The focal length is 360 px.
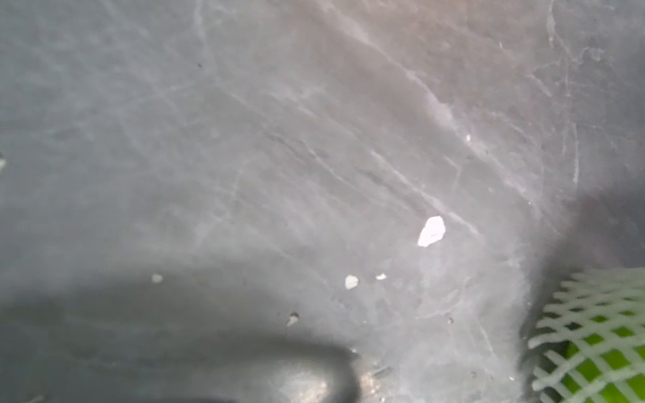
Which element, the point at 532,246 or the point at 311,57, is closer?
the point at 311,57

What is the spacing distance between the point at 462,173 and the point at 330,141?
5.4 cm

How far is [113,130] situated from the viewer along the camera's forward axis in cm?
9.3

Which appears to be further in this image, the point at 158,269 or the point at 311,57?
the point at 311,57

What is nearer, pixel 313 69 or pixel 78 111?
pixel 78 111

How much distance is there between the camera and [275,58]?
0.11m

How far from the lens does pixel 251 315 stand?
99 millimetres

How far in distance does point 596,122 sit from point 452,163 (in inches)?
3.73

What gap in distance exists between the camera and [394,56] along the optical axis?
126 mm

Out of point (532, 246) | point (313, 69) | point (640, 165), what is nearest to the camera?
point (313, 69)

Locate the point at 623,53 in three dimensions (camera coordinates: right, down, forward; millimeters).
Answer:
(158, -72, 180)

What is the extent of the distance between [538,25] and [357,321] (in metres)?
0.14

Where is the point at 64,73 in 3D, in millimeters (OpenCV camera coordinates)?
(-59, -27, 91)

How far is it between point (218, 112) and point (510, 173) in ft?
0.37

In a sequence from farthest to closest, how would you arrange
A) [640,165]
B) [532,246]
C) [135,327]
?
1. [640,165]
2. [532,246]
3. [135,327]

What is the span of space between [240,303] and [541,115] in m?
0.14

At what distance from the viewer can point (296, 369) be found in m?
0.10

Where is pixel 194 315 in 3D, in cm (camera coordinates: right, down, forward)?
(-3.3, 2.8, 9.4)

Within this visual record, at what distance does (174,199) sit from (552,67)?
0.16m

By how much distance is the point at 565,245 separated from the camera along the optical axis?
15.0 cm

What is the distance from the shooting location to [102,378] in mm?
85

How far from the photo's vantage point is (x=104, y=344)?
8.6cm

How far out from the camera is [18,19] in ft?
0.29
